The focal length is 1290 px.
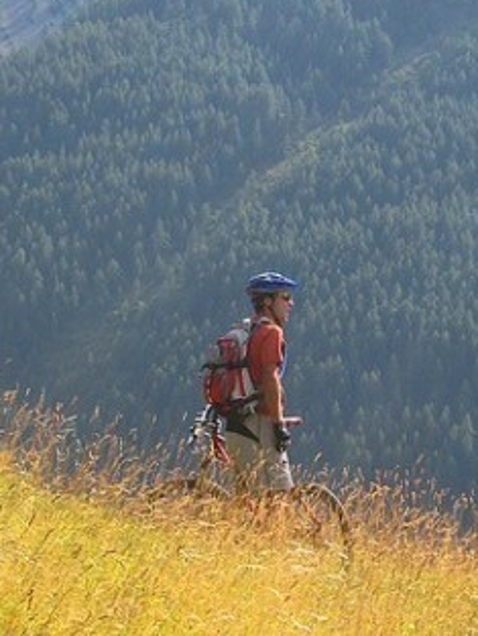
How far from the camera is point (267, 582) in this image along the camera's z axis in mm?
6346

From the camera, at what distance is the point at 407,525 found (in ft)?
26.4

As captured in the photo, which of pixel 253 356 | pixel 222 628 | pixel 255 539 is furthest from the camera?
pixel 253 356

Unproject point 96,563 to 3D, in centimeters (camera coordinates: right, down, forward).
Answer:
(-64, 111, 584)

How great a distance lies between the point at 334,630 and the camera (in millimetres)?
5814

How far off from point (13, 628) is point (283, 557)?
2659 mm

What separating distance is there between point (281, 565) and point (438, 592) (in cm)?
120

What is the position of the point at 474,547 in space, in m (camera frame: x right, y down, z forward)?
(1.62, 1.58, 8.76)

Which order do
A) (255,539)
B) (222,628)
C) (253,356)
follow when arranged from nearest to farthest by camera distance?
(222,628) → (255,539) → (253,356)

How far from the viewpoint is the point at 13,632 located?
4.57 metres

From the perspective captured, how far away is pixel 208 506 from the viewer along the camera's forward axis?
8118mm

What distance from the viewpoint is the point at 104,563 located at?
19.5 feet

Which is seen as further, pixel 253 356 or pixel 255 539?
pixel 253 356

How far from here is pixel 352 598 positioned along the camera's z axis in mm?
6498

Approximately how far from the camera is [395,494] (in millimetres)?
8530

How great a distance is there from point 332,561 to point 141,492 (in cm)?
119

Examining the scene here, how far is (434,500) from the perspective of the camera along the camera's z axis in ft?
27.6

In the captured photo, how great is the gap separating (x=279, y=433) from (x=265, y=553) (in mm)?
2578

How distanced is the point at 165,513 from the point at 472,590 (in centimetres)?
194

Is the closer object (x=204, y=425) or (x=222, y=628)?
(x=222, y=628)

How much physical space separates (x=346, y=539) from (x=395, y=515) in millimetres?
363

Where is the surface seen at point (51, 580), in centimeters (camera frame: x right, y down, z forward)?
(-75, 105, 521)

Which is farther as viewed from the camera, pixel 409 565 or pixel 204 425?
pixel 204 425
